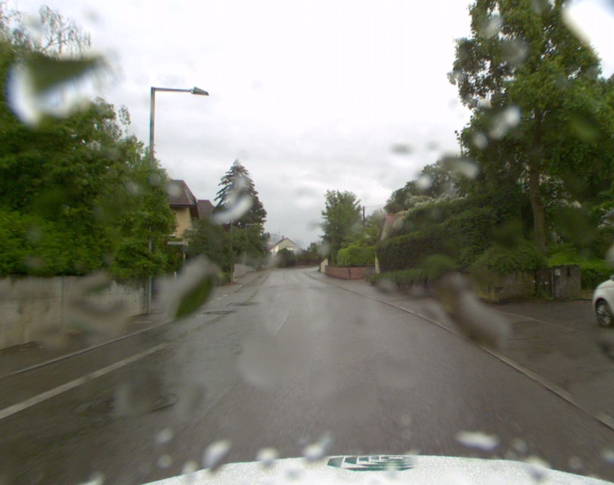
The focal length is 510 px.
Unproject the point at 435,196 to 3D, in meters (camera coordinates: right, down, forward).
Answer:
(8.54, -2.96, 33.00)

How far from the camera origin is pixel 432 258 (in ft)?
82.0

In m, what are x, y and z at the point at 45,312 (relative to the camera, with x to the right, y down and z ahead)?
(-5.71, 1.56, 12.09)

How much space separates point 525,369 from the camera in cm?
655

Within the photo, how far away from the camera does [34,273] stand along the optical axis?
11737mm

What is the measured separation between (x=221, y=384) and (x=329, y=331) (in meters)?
5.37

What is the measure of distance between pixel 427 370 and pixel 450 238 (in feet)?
50.0

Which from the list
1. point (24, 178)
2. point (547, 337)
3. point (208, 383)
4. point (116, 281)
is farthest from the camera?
point (116, 281)

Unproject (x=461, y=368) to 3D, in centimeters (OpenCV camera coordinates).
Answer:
(219, 174, 690)

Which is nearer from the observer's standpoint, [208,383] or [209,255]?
[208,383]

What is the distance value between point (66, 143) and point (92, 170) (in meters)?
0.88

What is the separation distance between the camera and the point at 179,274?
31770 mm

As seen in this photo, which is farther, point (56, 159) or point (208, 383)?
point (56, 159)

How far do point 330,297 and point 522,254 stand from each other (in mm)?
10672

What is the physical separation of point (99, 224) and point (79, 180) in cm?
212

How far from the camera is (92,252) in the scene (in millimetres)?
13737

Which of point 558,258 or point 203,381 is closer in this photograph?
point 203,381

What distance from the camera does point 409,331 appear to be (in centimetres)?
1094

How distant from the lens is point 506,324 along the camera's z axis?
10.8 meters

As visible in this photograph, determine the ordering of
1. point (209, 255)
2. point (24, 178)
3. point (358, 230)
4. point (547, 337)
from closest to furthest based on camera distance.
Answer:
point (547, 337), point (24, 178), point (209, 255), point (358, 230)

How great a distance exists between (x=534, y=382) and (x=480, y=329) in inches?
174

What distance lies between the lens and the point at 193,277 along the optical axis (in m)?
37.1

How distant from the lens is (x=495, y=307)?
1489cm
